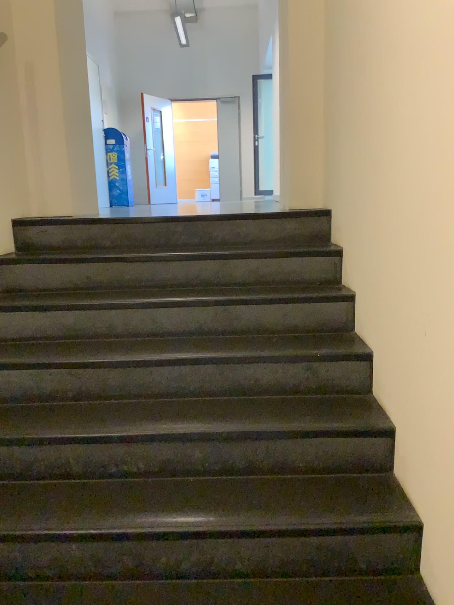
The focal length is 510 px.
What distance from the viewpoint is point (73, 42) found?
297cm

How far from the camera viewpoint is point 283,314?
2158 millimetres

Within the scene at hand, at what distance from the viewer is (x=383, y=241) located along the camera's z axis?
67.0 inches

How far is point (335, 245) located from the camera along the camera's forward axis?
2512 millimetres

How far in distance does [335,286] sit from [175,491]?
1.18 m

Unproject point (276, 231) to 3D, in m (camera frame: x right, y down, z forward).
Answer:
(0.26, -0.33, 2.60)

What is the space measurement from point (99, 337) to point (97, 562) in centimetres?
90

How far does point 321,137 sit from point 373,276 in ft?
4.15

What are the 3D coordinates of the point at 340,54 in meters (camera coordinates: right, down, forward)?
(0.51, -1.08, 2.25)

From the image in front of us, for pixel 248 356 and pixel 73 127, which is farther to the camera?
pixel 73 127

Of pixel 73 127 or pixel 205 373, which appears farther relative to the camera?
pixel 73 127

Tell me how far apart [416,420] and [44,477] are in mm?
1206

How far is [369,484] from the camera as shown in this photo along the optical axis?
1614 millimetres

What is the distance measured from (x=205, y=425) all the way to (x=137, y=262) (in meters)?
1.01

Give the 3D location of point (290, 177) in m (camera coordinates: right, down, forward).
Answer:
(0.37, -0.68, 2.90)

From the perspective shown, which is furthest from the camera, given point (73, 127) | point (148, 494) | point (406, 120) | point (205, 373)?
point (73, 127)

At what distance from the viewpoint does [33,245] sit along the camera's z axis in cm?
262

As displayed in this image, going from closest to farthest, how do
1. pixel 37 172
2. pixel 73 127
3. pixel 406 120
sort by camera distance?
pixel 406 120 → pixel 37 172 → pixel 73 127

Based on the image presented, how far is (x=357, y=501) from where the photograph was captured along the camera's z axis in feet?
5.03

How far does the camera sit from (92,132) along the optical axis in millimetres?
3273

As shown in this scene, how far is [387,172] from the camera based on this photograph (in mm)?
1617

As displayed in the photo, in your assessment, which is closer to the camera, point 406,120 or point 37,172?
point 406,120

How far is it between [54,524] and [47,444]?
0.31 m
